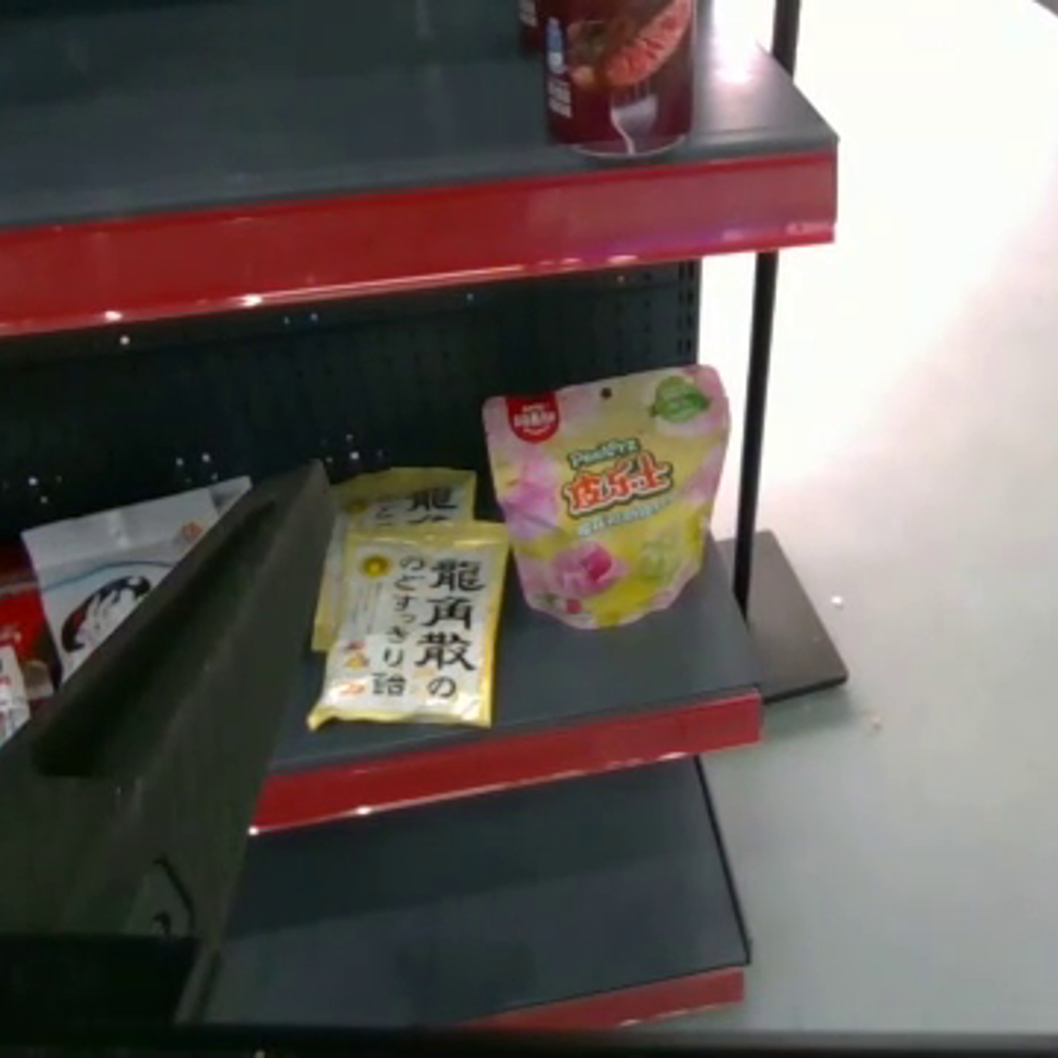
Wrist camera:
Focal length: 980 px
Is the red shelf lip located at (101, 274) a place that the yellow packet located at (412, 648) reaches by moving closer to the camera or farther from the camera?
closer

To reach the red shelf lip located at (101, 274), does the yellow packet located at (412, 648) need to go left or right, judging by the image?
left

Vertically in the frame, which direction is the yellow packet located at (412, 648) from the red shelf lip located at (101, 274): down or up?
down

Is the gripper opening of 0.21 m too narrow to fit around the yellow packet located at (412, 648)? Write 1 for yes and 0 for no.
0

